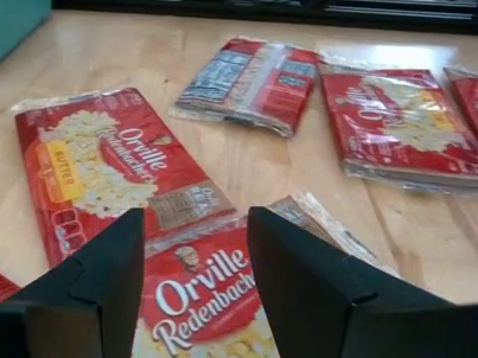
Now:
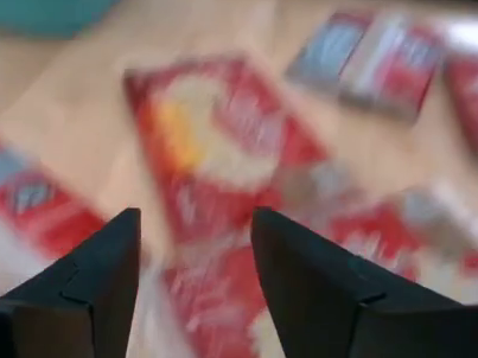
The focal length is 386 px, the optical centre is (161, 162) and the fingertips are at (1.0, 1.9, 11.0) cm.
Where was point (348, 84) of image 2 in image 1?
[231, 107]
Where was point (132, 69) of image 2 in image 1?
[26, 109]
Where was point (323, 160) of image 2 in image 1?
[201, 181]
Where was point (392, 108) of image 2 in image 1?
[271, 126]
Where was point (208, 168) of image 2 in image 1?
[89, 200]
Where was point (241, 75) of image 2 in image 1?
[131, 106]
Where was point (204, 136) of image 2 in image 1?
[89, 169]
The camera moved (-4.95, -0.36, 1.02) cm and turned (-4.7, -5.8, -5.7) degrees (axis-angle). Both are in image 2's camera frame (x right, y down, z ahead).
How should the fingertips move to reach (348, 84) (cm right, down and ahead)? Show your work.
In image 1: (231, 107)
Lens distortion: small
Without the rotation = (231, 107) rotated by (4.7, 5.8, 5.7) degrees = (281, 82)
Disparity in x = 281 - 348 = -67 px
Pixels from centre = 281 - 161 = 120 px
Depth = (focal length · move right - pixels from centre · move ahead) / disparity = (386 · (-4.95) - 120 · 1.02) / (-67) = (-1910.7 - 122.4) / (-67) = -2033.1 / (-67) = 30.3 cm
Right of the camera = (x - centre x) · depth / focal length = (348 - 161) · 30.3 / 386 = 14.7 cm
Down from the camera = (y - centre y) · depth / focal length = (84 - 162) · 30.3 / 386 = -6.1 cm
Offset = (right, down, depth) - fingertips = (14.7, -6.1, 30.3) - (1.0, 1.9, 11.0) = (13.7, -8.0, 19.3) cm
Between the fingers? no
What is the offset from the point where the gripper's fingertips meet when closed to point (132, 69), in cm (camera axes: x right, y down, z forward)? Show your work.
In image 1: (26, 109)
Lens distortion: small
Without the rotation = (26, 109) rotated by (4.7, 5.8, 5.7) degrees = (74, 67)
Disparity in x = 74 - 132 = -58 px
Pixels from centre = 74 - 161 = -87 px
Depth = (focal length · move right - pixels from centre · move ahead) / disparity = (386 · (-4.95) - (-87) · 1.02) / (-58) = (-1910.7 - (-88.74)) / (-58) = -1821.96 / (-58) = 31.4 cm
Right of the camera = (x - centre x) · depth / focal length = (132 - 161) · 31.4 / 386 = -2.4 cm
Down from the camera = (y - centre y) · depth / focal length = (69 - 162) · 31.4 / 386 = -7.6 cm
Offset = (right, down, depth) - fingertips = (-2.4, -7.6, 31.4) - (1.0, 1.9, 11.0) = (-3.4, -9.5, 20.4) cm
Between the fingers? no
